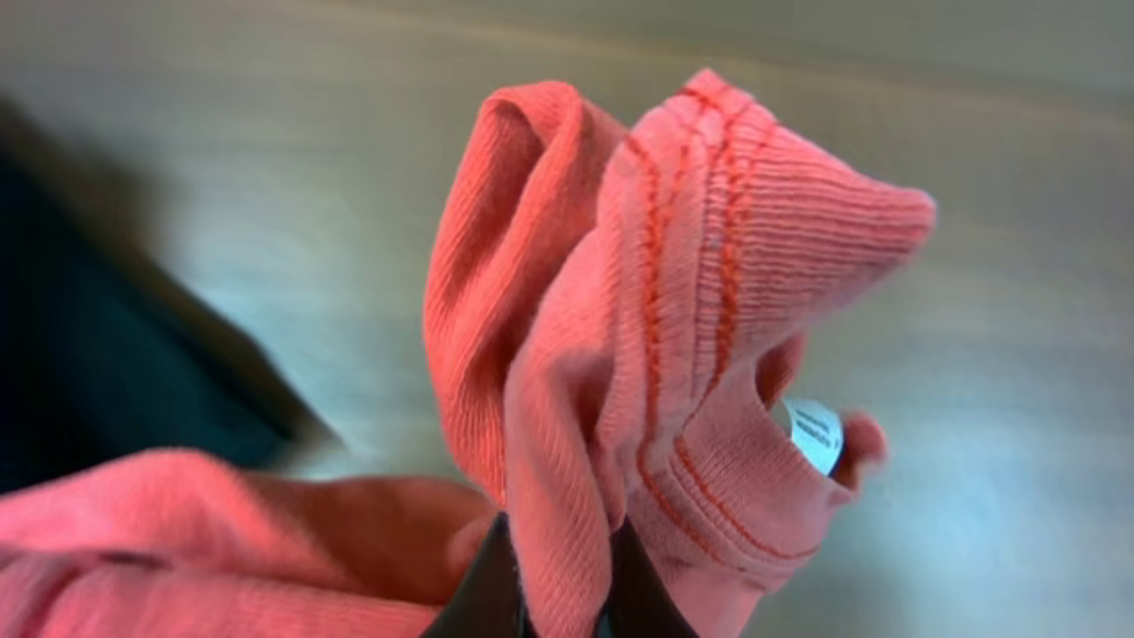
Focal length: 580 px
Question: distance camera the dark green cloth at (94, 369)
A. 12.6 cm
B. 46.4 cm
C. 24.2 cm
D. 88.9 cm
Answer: C

